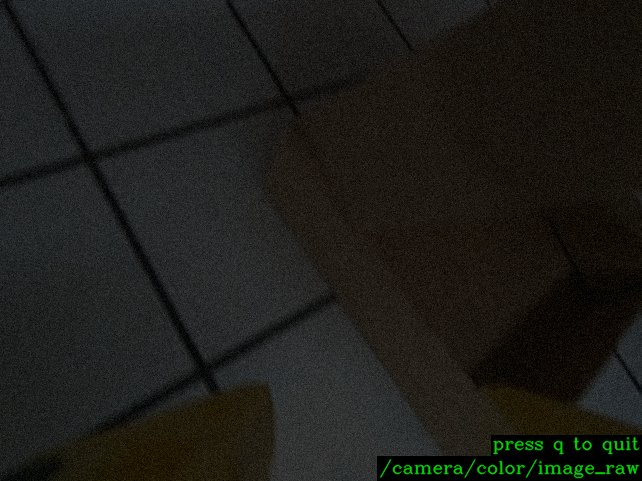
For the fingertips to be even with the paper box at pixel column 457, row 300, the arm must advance 5 in.
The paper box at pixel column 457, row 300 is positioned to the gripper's right.
